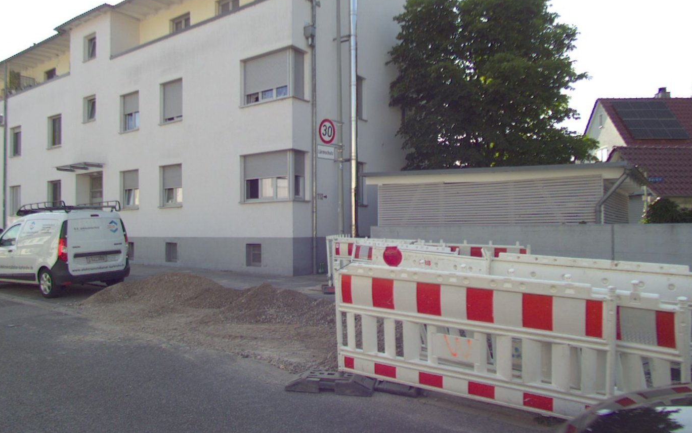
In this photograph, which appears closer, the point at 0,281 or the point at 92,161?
the point at 0,281

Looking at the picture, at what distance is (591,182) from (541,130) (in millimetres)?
4787

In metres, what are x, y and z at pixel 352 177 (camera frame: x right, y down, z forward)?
(0.16, -1.09, 14.62)

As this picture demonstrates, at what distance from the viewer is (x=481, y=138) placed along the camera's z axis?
1675 centimetres

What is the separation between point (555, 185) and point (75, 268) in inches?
380

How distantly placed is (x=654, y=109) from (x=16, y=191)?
34763 millimetres

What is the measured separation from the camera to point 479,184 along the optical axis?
11.0 meters

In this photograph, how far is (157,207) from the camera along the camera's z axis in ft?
54.4

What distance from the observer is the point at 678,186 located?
20191 mm

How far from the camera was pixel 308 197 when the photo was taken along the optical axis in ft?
45.9

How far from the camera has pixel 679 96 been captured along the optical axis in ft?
105

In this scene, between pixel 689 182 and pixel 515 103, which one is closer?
pixel 515 103

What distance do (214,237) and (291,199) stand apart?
3194 mm

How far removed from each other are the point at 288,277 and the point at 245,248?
1922mm

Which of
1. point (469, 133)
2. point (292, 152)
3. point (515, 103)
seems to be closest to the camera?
point (292, 152)

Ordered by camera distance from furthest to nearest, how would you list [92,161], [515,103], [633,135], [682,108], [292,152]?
1. [682,108]
2. [633,135]
3. [92,161]
4. [515,103]
5. [292,152]

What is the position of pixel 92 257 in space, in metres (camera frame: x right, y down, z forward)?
(-5.27, 0.82, 10.07)

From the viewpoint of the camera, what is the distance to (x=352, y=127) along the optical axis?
14.7 m

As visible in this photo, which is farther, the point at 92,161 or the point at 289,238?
the point at 92,161

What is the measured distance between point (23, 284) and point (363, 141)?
34.3ft

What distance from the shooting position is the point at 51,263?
971cm

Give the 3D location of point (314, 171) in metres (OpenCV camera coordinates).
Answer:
(-0.89, -1.22, 14.09)

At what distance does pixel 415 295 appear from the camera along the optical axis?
8720mm
